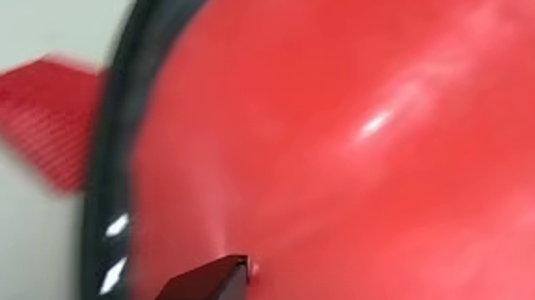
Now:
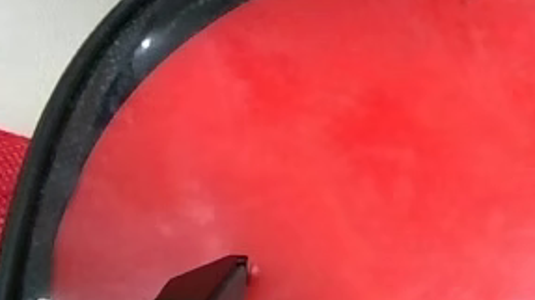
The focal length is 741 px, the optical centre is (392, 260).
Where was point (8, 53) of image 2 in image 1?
out of view
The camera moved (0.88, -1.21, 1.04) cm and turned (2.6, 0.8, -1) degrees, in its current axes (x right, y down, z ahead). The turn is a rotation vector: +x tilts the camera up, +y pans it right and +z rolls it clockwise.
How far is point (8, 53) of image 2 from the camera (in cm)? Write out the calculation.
In image 1: out of view, so can't triangulate
Depth ≈ 16.5 cm
